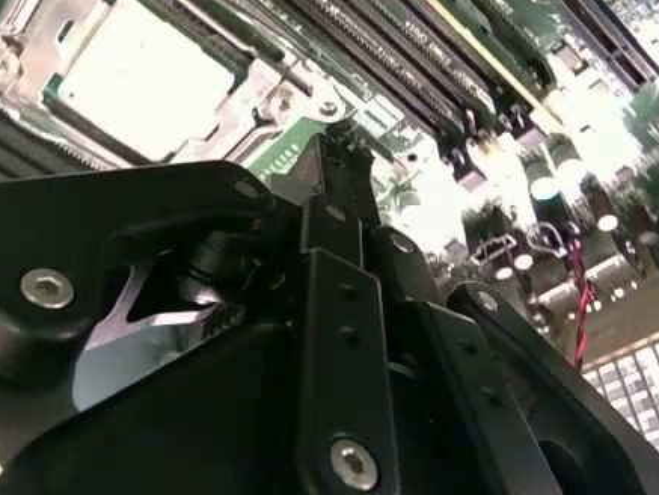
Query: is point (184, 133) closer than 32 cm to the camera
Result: yes
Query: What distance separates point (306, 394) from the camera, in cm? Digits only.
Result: 7.2
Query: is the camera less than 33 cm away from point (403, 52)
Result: yes
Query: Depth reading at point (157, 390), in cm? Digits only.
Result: 7.2
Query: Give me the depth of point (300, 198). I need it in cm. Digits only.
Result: 13.4
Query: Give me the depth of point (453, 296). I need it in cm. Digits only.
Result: 12.6
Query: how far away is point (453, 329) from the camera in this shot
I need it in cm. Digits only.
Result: 10.0
